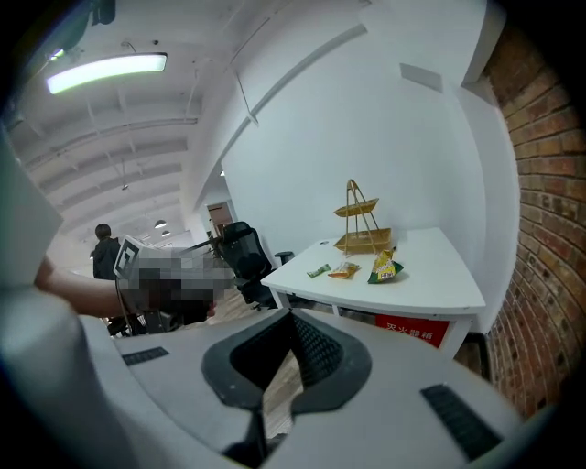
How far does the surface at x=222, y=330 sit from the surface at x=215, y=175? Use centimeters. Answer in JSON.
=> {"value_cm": 278.4}
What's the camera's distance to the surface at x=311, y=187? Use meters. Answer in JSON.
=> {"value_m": 1.038}
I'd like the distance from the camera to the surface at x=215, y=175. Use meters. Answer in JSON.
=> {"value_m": 2.174}
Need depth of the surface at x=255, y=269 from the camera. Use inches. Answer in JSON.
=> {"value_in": 57.2}
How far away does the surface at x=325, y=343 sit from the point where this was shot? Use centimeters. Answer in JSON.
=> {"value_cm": 6.3}
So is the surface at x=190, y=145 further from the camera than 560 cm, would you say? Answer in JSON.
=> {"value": false}
